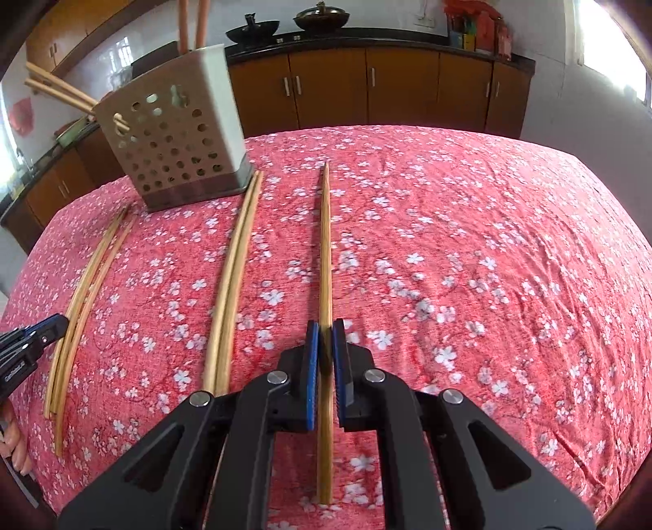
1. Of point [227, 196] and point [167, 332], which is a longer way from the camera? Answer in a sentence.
When point [227, 196] and point [167, 332] are compared by camera distance, the farther is point [227, 196].
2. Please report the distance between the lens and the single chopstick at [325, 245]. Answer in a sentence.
Relative to the camera, the single chopstick at [325, 245] sits at a depth of 16.7 cm.
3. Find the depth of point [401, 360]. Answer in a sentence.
Along the camera's viewing axis, point [401, 360] is 11.7 cm out.
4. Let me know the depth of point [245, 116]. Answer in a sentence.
Point [245, 116] has a depth from the camera of 111.0 cm.
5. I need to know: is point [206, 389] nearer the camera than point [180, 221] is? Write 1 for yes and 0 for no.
1
